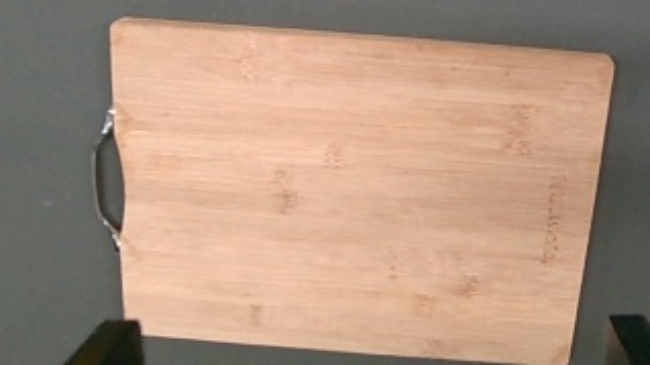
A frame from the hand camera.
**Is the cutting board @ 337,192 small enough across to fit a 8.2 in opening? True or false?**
False

